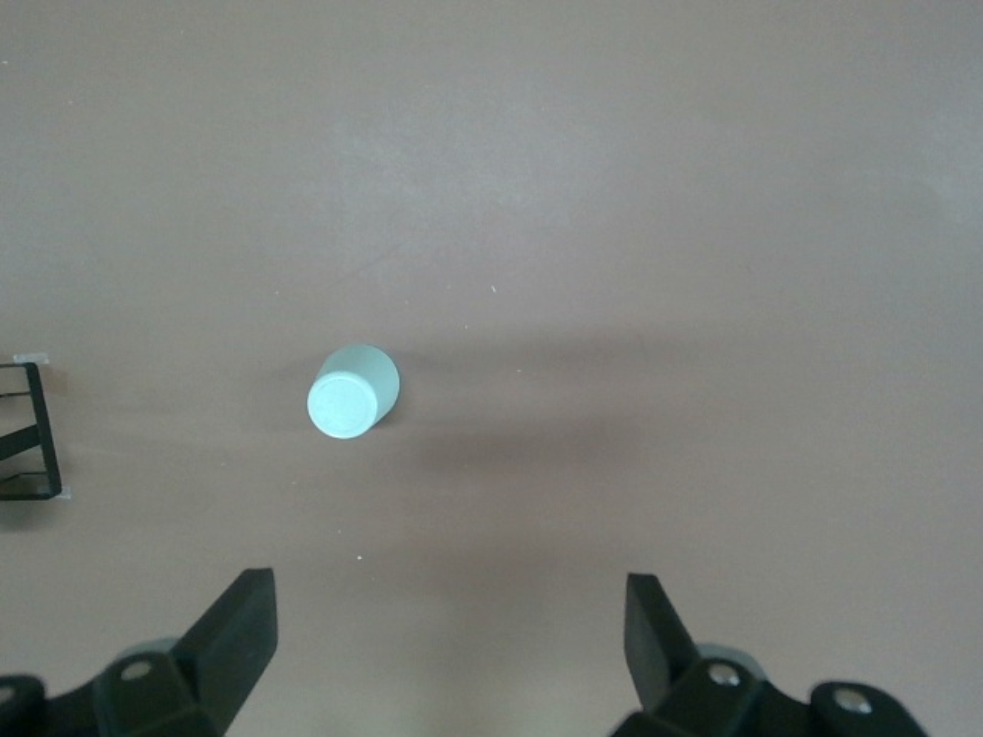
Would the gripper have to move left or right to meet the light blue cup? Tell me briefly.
Easy: left.
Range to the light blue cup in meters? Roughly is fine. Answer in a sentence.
I'd estimate 0.47 m.
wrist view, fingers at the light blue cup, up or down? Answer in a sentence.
Camera frame says up.
